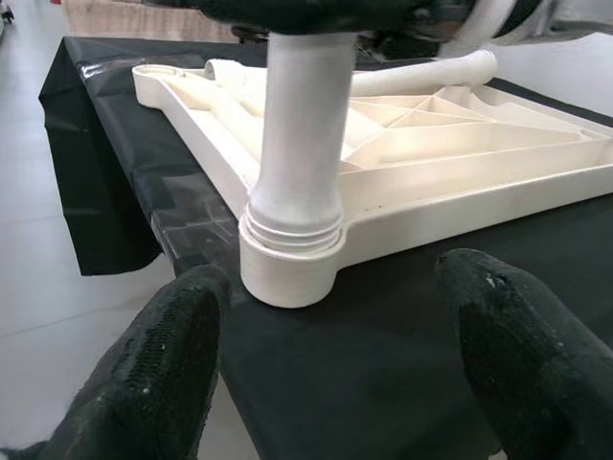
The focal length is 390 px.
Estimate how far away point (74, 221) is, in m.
0.76
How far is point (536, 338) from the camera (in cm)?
6.3
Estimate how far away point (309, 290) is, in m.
0.20
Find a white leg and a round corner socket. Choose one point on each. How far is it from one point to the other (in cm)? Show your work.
White leg: pixel (292, 219), depth ≈ 17.5 cm
Round corner socket: pixel (283, 280), depth ≈ 19.1 cm
Offset in the image plane ≈ 3.0 cm
Depth offset = 19.1 - 17.5 = 1.6 cm
Distance = √(offset in the image plane² + depth offset²) = √(3.0² + 1.6²) = 3.4 cm
